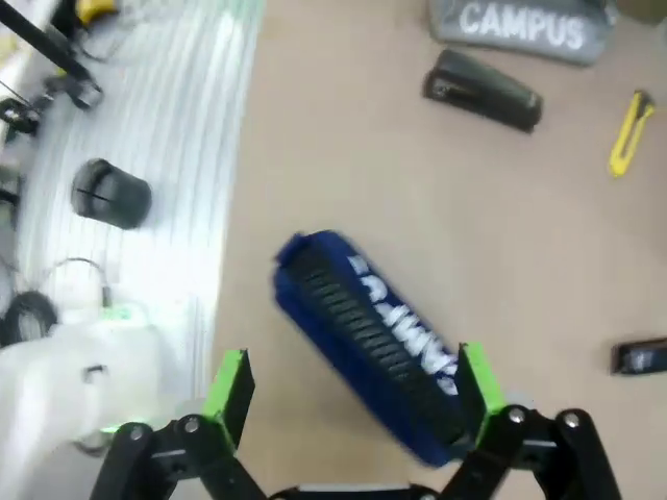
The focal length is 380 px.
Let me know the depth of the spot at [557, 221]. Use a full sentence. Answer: The distance from the camera to the spot at [557, 221] is 32cm.
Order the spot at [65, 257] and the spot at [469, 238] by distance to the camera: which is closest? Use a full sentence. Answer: Of the two, the spot at [65, 257] and the spot at [469, 238], the one nearest the camera is the spot at [469, 238].
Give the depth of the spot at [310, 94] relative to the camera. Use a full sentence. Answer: Looking through the camera, the spot at [310, 94] is about 36cm away.
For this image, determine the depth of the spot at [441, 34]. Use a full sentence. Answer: The distance from the camera to the spot at [441, 34] is 34cm.
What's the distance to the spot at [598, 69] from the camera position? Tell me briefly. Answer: From the lens, the spot at [598, 69] is about 34cm away.
